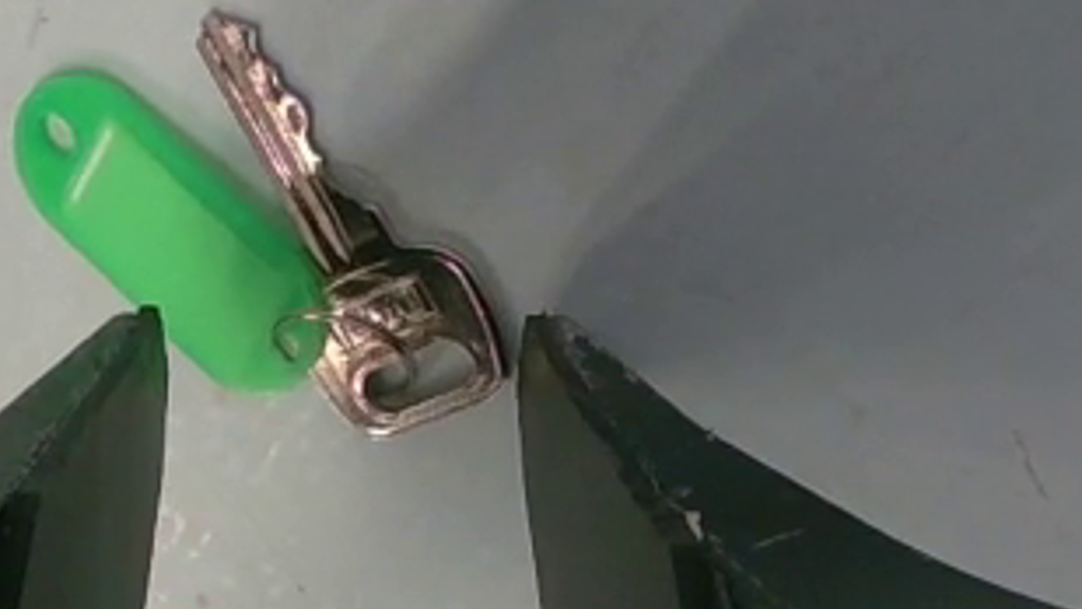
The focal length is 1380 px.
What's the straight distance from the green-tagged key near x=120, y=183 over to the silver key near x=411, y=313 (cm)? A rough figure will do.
About 4 centimetres

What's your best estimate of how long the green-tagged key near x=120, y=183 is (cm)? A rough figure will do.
About 5 centimetres

